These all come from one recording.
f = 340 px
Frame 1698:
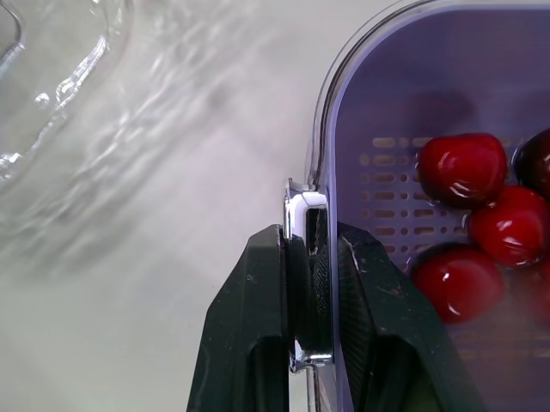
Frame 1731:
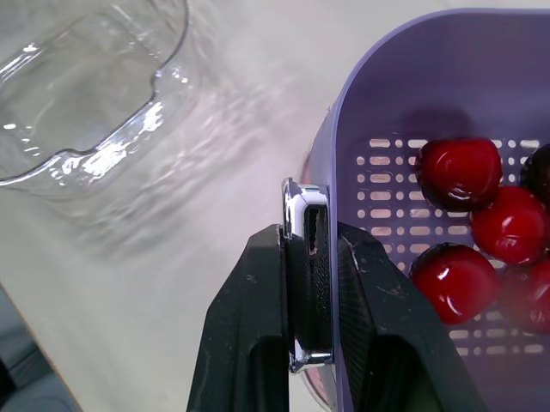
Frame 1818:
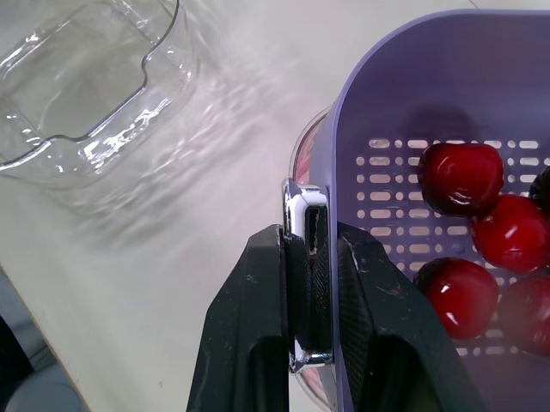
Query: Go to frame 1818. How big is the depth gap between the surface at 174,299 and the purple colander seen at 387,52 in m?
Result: 0.137 m.
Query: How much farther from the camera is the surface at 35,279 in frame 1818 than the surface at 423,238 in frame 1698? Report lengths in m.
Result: 0.082 m.
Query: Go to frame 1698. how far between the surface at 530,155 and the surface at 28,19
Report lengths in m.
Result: 0.241 m.
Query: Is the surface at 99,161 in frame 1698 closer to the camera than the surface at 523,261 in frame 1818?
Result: No.
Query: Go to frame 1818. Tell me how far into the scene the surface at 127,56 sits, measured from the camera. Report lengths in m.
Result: 0.250 m.
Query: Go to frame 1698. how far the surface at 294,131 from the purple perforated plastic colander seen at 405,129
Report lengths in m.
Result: 0.052 m.
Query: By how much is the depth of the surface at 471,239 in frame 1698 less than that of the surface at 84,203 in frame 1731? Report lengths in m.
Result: 0.092 m.
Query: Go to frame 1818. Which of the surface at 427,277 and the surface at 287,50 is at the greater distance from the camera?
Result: The surface at 287,50.
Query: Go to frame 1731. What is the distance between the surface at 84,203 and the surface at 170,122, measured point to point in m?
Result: 0.084 m.
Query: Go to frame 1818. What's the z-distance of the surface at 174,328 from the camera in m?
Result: 0.222 m.
